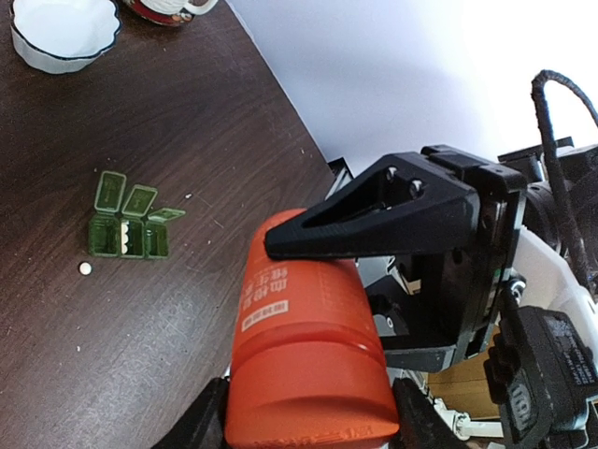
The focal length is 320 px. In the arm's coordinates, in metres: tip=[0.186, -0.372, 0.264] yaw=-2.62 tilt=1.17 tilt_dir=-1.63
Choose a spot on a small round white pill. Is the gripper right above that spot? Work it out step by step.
Small round white pill: pixel (84, 267)
Going straight down, the gripper lands at: (310, 397)
Offset right in the picture ~ -0.031 m
Offset up in the picture ~ 0.087 m
Picture right, in the arm's axes = (cos(yaw), sin(yaw)) = (cos(-2.62), sin(-2.62)) = (-0.867, -0.498)
Picture up, in the arm's axes = (-sin(yaw), cos(yaw)) = (0.498, -0.867)
Move = offset right * picture right + offset up * picture up = -0.031 * (-0.867, -0.498) + 0.087 * (0.498, -0.867) = (0.070, -0.060) m
Target = tip + move = (0.186, -0.372) + (0.070, -0.060) = (0.256, -0.432) m
Distance to move = sqrt(0.070**2 + (-0.060)**2) = 0.092 m
Lined up (within 0.02 m)? 0.092 >= 0.02, so no
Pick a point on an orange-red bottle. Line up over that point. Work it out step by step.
Orange-red bottle: pixel (310, 385)
Going straight down, the gripper lands at: (310, 397)
Offset right in the picture ~ -0.019 m
Offset up in the picture ~ 0.004 m
Picture right, in the arm's axes = (cos(yaw), sin(yaw)) = (cos(-2.62), sin(-2.62)) = (-0.867, -0.498)
Picture up, in the arm's axes = (-sin(yaw), cos(yaw)) = (0.498, -0.867)
Move = offset right * picture right + offset up * picture up = -0.019 * (-0.867, -0.498) + 0.004 * (0.498, -0.867) = (0.018, 0.006) m
Target = tip + move = (0.186, -0.372) + (0.018, 0.006) = (0.204, -0.366) m
Distance to move = sqrt(0.018**2 + 0.006**2) = 0.019 m
Already lined up (within 0.02 m)? 0.019 < 0.02, so yes
